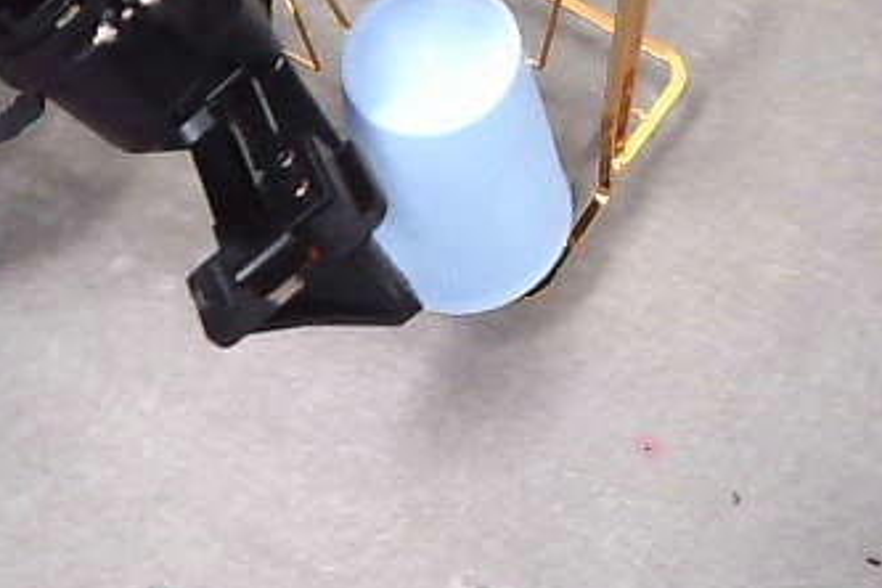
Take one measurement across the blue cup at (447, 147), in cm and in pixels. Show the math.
Real size ≈ 5.1 cm
Edge pixels: (374, 171), (543, 116)
Apparent size = sqrt((543 - 374)^2 + (171 - 116)^2) = 178 px
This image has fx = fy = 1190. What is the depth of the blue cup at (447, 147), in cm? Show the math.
Depth = focal length * real size / apparent size = 1190 * 5.1 / 178 = 34.1 cm
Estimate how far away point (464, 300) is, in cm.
37.9
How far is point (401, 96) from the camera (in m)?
0.317
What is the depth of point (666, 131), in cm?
53.5
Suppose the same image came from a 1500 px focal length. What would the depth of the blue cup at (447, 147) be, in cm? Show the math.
Depth = focal length * real size / apparent size = 1500 * 5.1 / 178 = 43.0 cm
